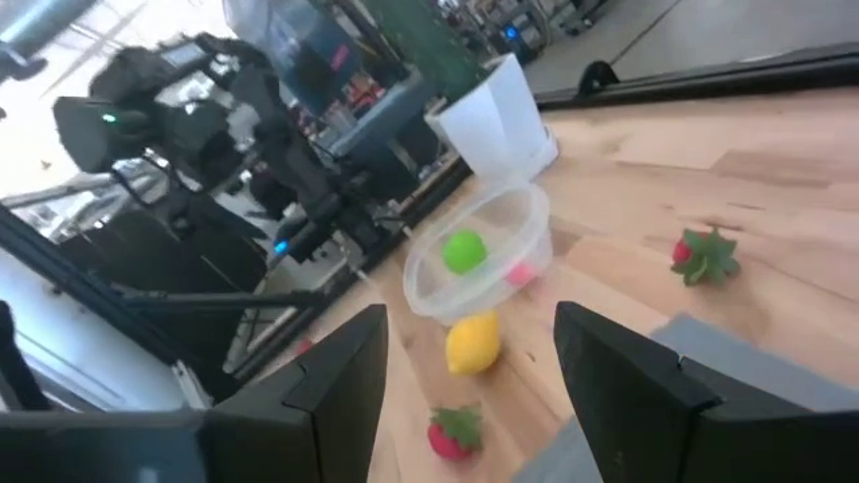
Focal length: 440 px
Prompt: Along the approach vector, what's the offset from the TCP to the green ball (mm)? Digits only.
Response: 341

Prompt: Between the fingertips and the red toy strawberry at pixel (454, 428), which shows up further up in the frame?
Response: the fingertips

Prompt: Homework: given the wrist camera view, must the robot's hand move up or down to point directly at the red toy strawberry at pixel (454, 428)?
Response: down

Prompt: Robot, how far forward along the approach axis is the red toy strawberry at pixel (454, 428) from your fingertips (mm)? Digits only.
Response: 145

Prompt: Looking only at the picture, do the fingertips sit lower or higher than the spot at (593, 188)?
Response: lower

